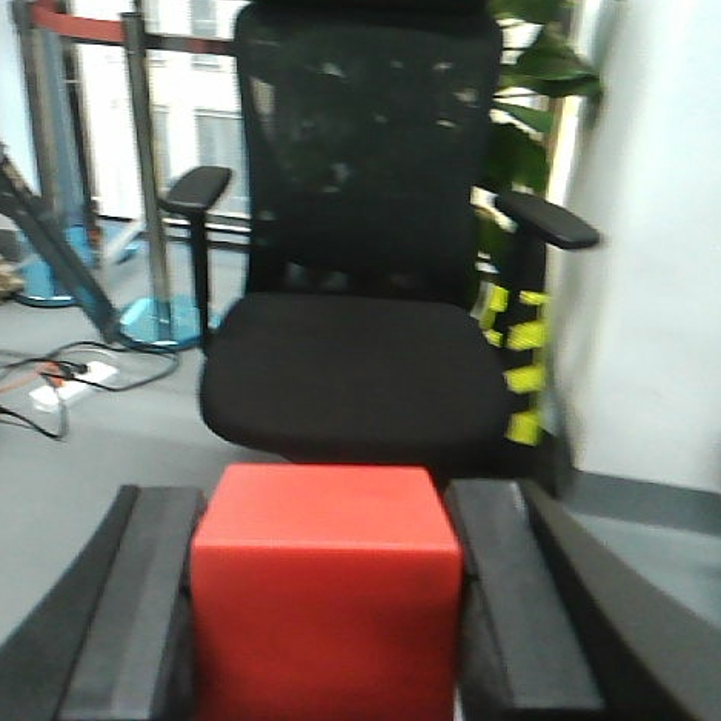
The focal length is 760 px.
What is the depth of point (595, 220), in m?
1.56
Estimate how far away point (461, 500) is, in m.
0.10
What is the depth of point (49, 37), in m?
2.21
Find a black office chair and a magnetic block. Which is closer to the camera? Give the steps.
Black office chair: at (355, 260), depth ≈ 154.0 cm
Magnetic block: at (325, 591), depth ≈ 8.9 cm
Compare the depths: 8.9 < 154.0
Closer: magnetic block
